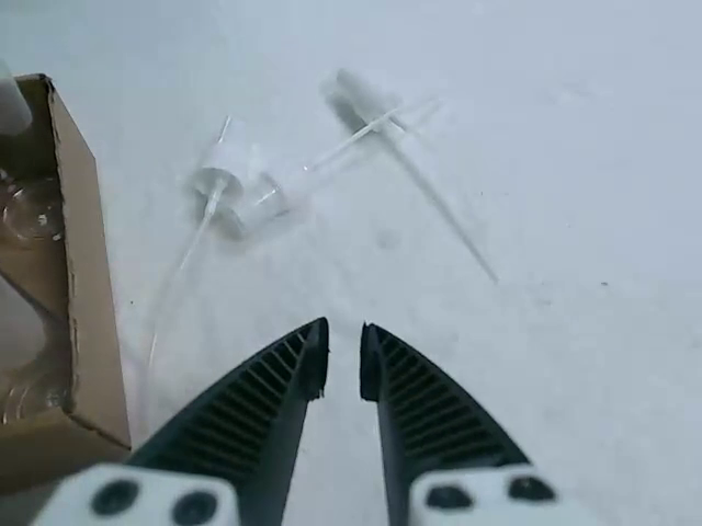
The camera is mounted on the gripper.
| the surface at (x=41, y=340) z-depth (inches) | 8.2 |
| camera depth of the surface at (x=638, y=479) (inches) | 7.6 |
| the surface at (x=487, y=89) depth from viewpoint (inches) | 11.9 |
| the surface at (x=368, y=45)–the surface at (x=433, y=126) distance (inches) | 3.1 |
| estimated depth of the surface at (x=433, y=126) (inches) | 11.2 |
| est. distance the surface at (x=487, y=89) to the surface at (x=638, y=479) (inches) | 8.7 |
| depth to the surface at (x=150, y=396) (inches) | 8.0 |
